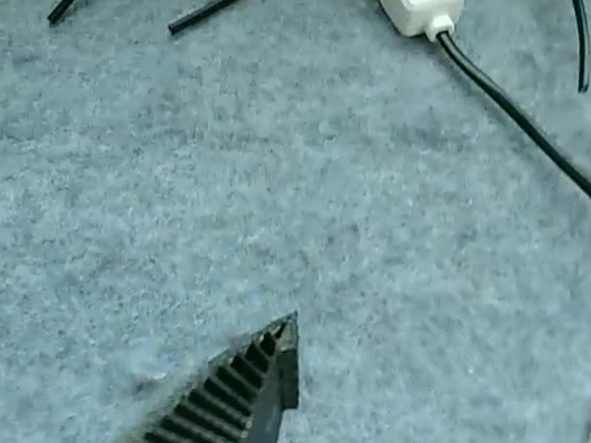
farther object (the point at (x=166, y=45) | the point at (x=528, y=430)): The point at (x=166, y=45)
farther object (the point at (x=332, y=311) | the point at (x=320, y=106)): The point at (x=320, y=106)
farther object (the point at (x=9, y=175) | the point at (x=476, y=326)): The point at (x=9, y=175)
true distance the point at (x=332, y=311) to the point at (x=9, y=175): 0.128m
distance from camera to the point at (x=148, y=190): 0.219m
